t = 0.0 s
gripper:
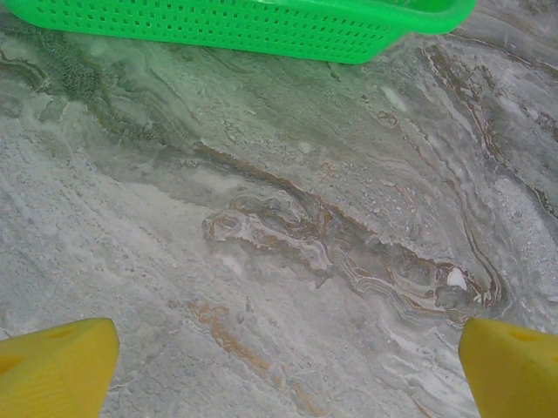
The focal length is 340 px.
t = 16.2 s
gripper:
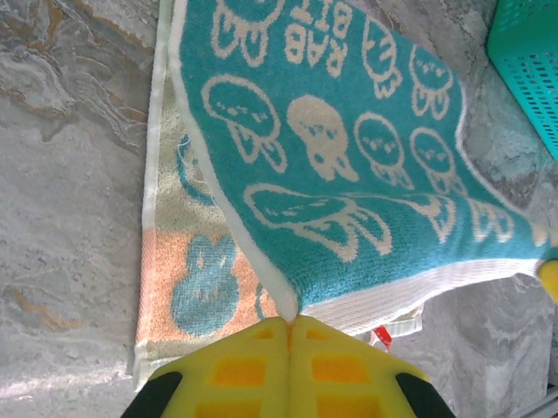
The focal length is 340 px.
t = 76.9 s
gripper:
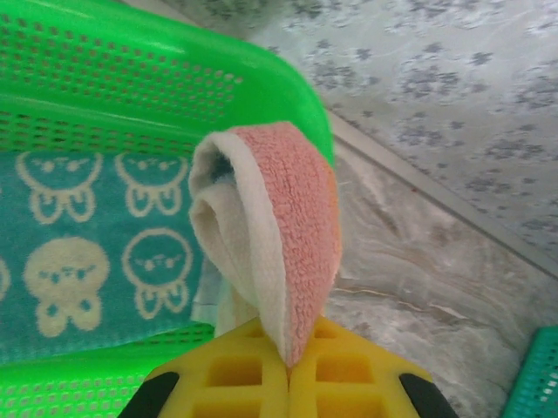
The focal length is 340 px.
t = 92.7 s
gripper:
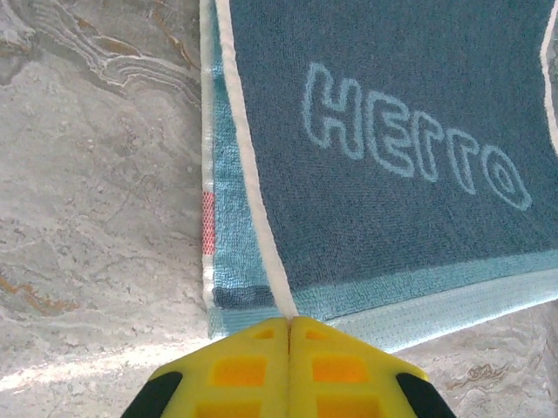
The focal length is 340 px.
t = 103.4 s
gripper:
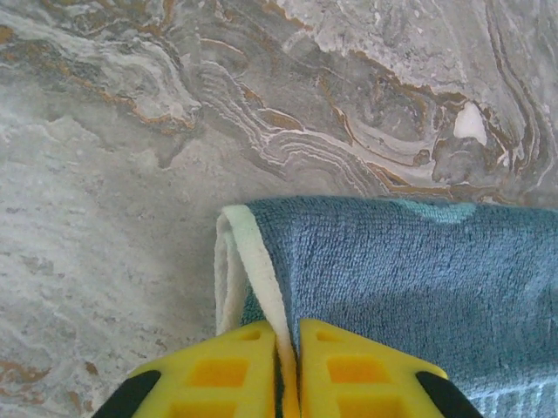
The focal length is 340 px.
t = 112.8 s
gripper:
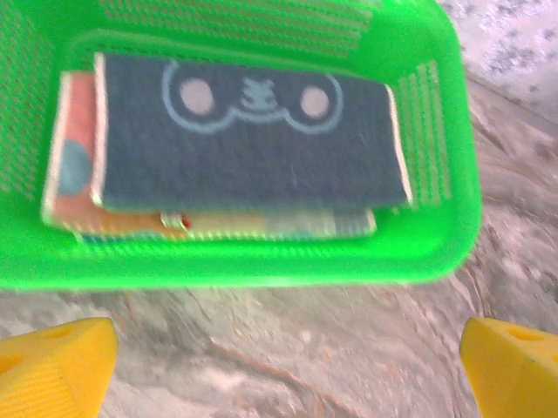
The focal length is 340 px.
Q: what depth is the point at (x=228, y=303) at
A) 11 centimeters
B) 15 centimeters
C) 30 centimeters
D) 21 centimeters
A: C
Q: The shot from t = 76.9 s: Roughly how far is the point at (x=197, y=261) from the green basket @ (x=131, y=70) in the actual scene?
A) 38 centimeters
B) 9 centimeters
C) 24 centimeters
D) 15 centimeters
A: D
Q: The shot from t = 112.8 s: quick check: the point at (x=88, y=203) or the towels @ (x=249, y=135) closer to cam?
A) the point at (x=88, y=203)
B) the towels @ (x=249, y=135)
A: A
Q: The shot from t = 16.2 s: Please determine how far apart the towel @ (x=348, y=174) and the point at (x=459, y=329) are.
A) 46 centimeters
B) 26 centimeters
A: B
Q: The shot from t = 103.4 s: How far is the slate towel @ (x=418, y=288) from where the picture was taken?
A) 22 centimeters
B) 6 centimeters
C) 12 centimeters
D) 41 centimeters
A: C
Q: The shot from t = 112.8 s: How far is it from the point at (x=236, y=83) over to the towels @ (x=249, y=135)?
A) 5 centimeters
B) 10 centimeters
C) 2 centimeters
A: A
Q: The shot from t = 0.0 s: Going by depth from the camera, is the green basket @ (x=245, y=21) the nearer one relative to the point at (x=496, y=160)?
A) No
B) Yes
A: B
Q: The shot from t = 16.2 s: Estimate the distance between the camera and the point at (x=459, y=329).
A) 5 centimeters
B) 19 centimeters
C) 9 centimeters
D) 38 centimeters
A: D
